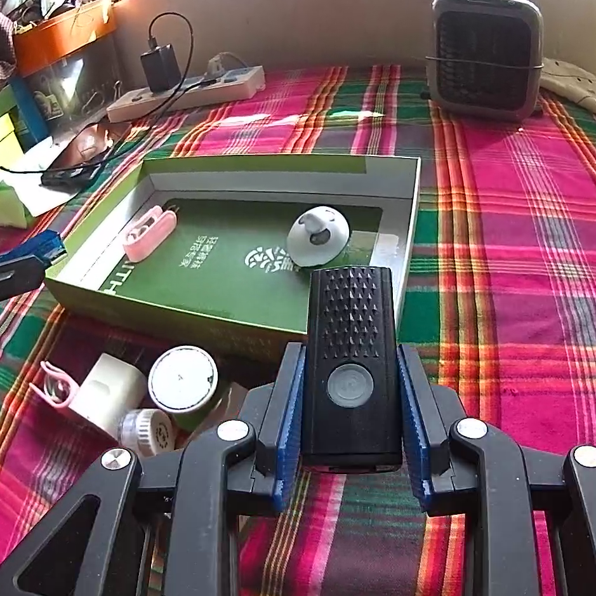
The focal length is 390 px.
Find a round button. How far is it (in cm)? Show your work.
Location: (350, 385)
Edges: (333, 402), (366, 369)
Span in pixels = sqrt((366 - 333)^2 + (402 - 369)^2) = 47 px
True span: about 1.3 cm
Depth = focal length * true span / span in pixels = 390 * 1.3 / 47 = 10.8 cm
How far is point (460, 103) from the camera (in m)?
0.37
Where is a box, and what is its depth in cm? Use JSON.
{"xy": [220, 287], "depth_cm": 23.5}
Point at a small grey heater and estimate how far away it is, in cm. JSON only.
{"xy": [484, 67], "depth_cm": 33.6}
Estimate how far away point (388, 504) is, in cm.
13.9
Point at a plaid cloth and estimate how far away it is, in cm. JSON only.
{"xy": [565, 299], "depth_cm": 20.3}
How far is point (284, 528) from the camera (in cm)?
13.4
